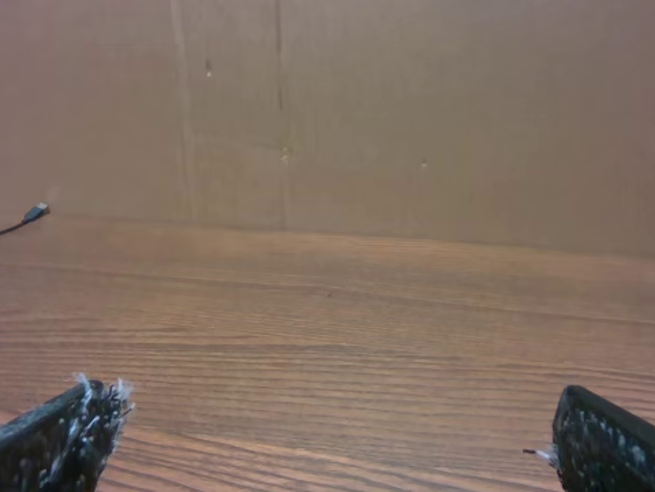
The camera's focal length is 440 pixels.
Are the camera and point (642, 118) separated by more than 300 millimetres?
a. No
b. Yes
b
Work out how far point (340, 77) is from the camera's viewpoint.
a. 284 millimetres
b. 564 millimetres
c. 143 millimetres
b
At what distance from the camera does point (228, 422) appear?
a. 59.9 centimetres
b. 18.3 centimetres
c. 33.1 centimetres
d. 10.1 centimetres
c
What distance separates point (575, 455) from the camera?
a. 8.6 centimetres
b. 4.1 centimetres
a
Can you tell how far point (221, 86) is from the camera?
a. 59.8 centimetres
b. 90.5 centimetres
a
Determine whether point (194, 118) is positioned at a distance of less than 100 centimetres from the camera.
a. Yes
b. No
a
